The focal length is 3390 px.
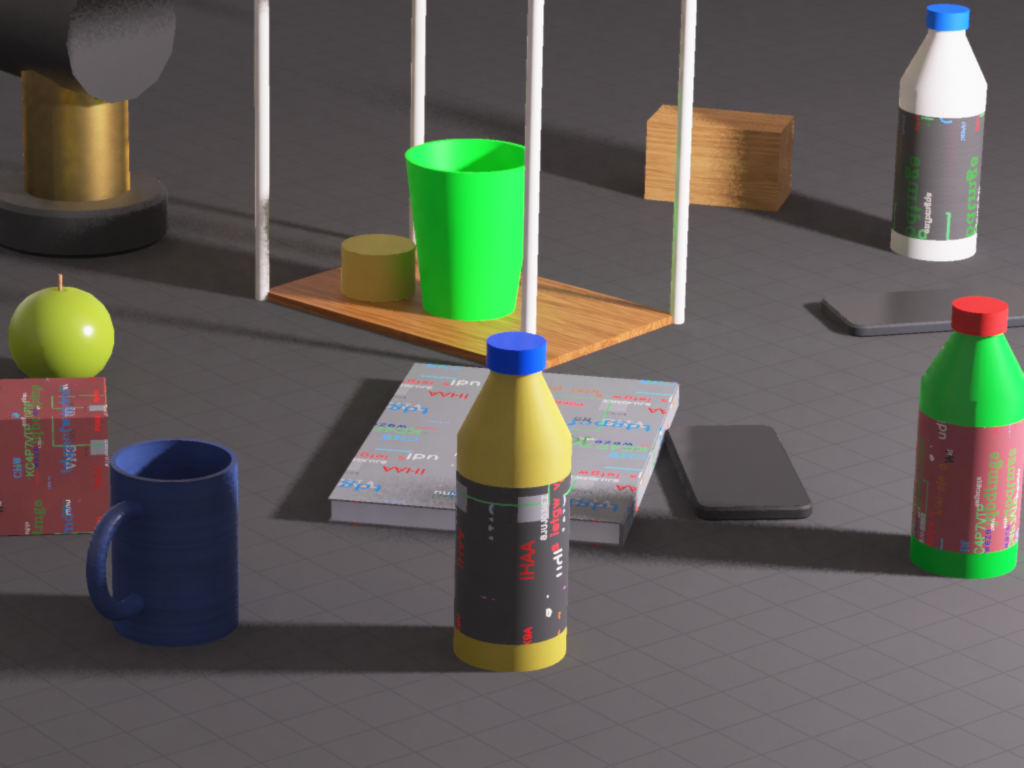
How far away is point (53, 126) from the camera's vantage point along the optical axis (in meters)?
2.378

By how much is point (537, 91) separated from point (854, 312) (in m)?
0.309

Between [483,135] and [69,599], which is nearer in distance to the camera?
[69,599]

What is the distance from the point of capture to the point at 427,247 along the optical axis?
2.241 meters

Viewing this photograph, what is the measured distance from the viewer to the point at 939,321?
2.263m

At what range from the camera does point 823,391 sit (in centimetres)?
214.6

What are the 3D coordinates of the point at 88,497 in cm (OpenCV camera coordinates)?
(-23.5, 6.3, 188.1)

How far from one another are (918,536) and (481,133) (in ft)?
3.117

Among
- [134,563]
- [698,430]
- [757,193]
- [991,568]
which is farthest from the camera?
[757,193]

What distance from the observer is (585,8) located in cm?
317.8

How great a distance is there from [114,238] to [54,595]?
0.621m

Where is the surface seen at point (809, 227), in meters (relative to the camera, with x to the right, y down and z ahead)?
(0.219, -0.115, 2.497)

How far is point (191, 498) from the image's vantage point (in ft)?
5.636

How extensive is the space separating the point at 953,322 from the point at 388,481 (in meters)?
0.338

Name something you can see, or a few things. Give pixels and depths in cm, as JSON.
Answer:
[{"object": "cylinder", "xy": [378, 268], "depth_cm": 227.7}, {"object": "phone", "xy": [737, 473], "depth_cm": 197.8}]

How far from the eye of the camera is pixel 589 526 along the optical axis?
74.34 inches

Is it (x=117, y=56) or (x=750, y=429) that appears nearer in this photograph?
(x=750, y=429)

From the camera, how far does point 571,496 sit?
6.296 ft
